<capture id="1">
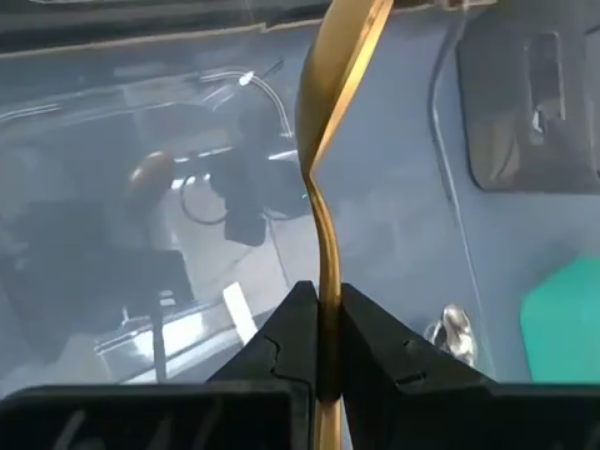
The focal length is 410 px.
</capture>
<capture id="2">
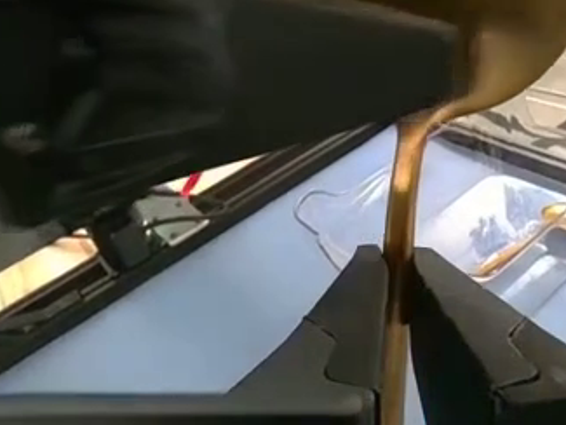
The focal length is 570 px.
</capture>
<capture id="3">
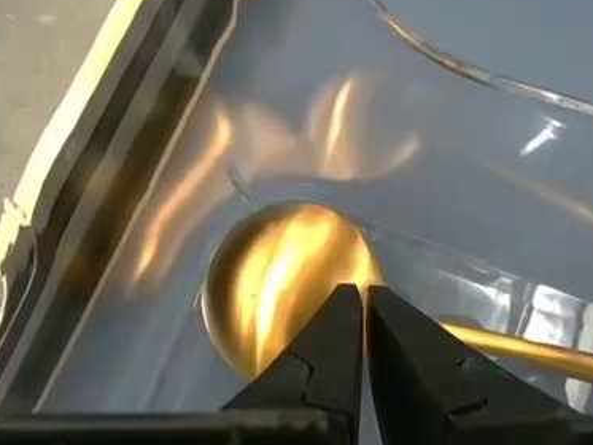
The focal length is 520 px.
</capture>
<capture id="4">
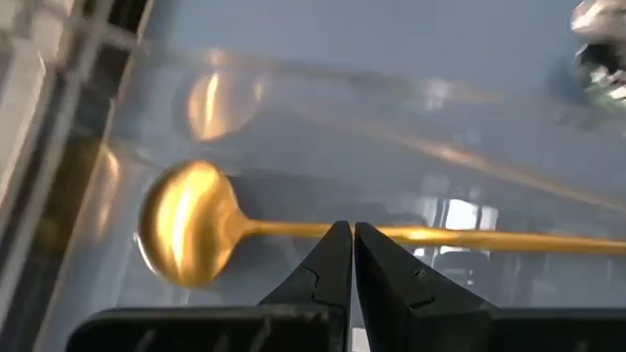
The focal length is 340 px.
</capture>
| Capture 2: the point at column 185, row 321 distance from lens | 0.56 m |
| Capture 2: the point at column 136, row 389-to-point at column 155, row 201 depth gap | 0.18 m |
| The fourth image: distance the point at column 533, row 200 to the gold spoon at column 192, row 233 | 0.13 m |
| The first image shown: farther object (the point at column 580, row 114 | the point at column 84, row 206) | The point at column 580, row 114 |
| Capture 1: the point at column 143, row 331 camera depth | 0.17 m |
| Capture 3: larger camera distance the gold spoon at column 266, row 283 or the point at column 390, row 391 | The gold spoon at column 266, row 283 |
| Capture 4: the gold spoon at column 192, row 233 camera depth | 0.13 m |
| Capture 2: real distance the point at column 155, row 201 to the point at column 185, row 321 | 0.19 m |
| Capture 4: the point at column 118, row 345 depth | 0.04 m |
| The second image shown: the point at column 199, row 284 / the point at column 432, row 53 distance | 0.53 m |
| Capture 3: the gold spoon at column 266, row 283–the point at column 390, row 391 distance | 0.06 m |
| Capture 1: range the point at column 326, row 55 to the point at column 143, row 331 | 0.14 m |
